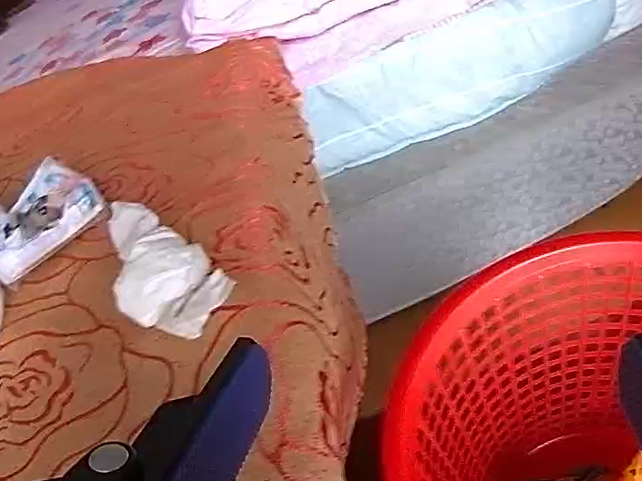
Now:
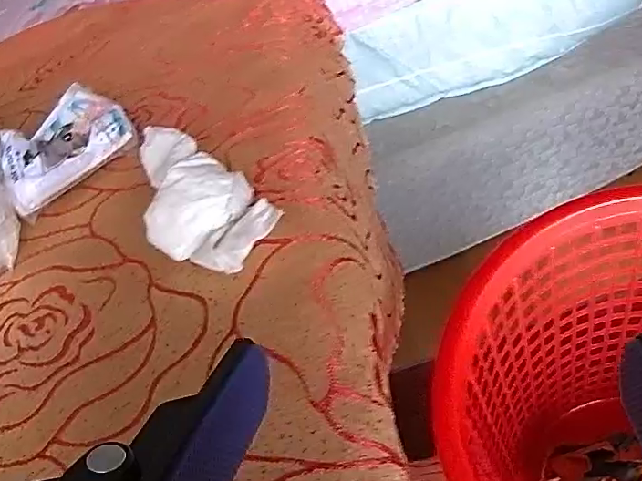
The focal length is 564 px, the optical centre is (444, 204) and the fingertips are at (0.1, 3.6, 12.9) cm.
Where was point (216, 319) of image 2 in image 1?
[180, 380]
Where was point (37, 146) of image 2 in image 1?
[16, 218]
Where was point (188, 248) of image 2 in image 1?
[153, 316]
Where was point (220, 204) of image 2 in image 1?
[180, 275]
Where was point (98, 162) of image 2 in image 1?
[72, 233]
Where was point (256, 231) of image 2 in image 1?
[212, 300]
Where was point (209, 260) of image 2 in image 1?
[172, 326]
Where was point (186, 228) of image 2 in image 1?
[151, 298]
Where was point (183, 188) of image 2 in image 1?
[147, 261]
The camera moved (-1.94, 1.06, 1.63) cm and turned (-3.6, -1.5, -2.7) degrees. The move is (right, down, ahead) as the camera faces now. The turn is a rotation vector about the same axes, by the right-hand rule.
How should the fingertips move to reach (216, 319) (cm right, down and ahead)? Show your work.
Match in image 1: (180, 380)
Lens distortion: too large to triangulate
Depth by eye: about 18.0 cm
Right of the camera: about -7.9 cm
Down from the camera: about 4.0 cm
From the fingertips = (right, down, depth) - fingertips = (-7.9, 4.0, 18.0) - (0.1, 3.6, 12.9) = (-8.0, 0.4, 5.1) cm
Between the fingers? no
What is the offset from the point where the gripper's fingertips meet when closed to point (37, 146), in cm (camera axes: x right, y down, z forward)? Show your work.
Match in image 1: (16, 218)
Lens distortion: too large to triangulate
Depth by eye: about 22.1 cm
Right of the camera: about -19.9 cm
Down from the camera: about -2.8 cm
From the fingertips = (right, down, depth) - fingertips = (-19.9, -2.8, 22.1) - (0.1, 3.6, 12.9) = (-20.0, -6.4, 9.2) cm
Between the fingers? no
